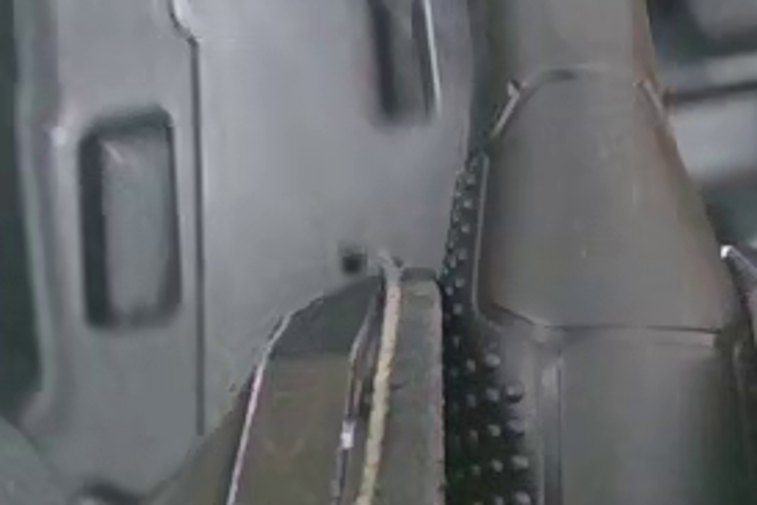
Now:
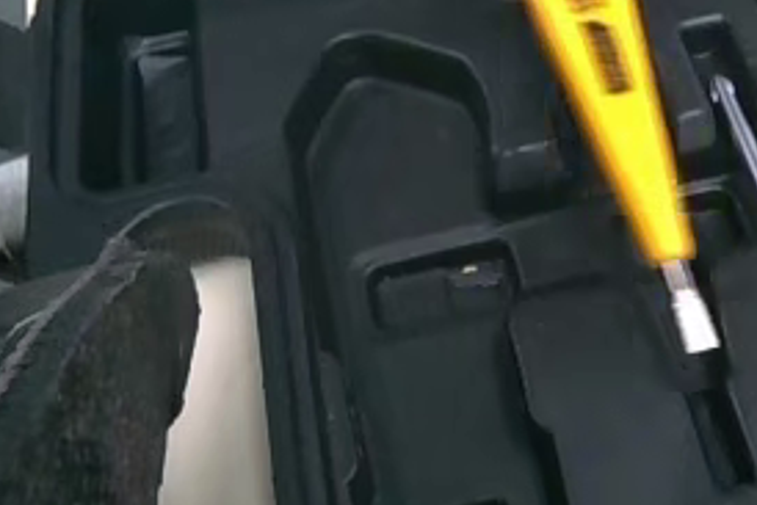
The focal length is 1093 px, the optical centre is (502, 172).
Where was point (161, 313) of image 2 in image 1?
on the gripper
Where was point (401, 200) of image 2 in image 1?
out of view
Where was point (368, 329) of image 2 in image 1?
out of view
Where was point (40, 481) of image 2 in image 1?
on the gripper
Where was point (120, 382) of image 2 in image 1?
on the gripper
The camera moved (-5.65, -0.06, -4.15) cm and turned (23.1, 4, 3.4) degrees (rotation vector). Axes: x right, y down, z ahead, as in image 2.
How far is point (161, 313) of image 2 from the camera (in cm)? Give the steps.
Match in image 1: it moves with the camera, so can't triangulate
Depth by eye ≈ 9.4 cm
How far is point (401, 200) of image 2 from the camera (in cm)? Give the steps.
Match in image 1: out of view, so can't triangulate
Depth by eye ≈ 21.9 cm
